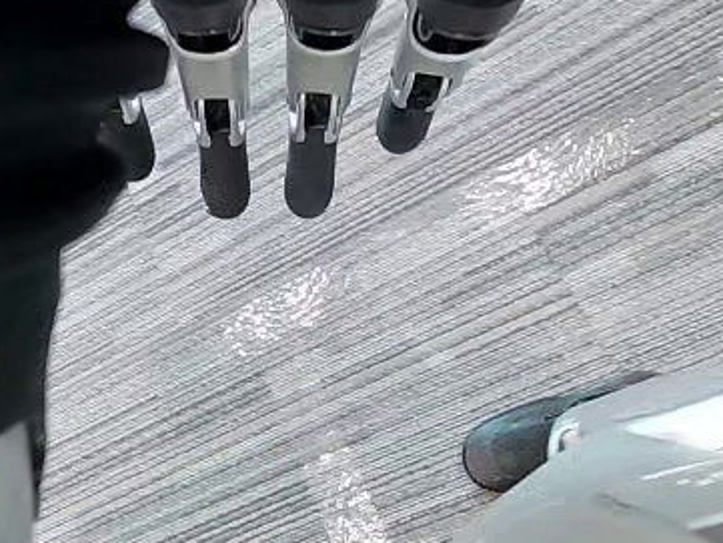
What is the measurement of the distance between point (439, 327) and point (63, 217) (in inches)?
20.82

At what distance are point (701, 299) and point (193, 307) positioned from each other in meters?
0.458

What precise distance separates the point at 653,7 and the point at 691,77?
7.0 cm

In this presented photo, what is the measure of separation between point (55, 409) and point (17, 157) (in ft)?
2.362

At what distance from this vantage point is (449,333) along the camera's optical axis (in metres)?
0.564

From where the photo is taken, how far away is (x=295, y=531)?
58.6 cm

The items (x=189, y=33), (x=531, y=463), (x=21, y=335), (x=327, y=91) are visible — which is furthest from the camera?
(x=531, y=463)

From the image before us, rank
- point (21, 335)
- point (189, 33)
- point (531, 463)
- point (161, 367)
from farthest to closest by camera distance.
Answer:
point (161, 367) → point (531, 463) → point (189, 33) → point (21, 335)

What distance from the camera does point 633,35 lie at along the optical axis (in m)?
0.549

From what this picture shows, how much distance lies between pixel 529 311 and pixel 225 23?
18.72 inches

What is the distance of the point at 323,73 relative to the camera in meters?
0.132

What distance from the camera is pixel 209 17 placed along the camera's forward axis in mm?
107

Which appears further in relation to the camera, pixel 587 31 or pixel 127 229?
pixel 127 229

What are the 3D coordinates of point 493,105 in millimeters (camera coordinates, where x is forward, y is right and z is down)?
(569, 120, -154)

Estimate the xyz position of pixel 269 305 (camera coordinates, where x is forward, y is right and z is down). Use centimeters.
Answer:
(60.8, -9.4, 3.4)

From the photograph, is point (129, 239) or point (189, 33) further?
point (129, 239)

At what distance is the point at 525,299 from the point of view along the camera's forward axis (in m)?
0.552

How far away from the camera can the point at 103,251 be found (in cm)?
66.4

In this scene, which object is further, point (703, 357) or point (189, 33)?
point (703, 357)

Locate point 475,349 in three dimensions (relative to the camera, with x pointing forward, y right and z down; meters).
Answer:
(0.558, 0.098, 0.068)

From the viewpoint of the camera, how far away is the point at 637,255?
537 mm

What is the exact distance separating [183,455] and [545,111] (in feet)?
1.594

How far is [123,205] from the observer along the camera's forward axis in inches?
26.05
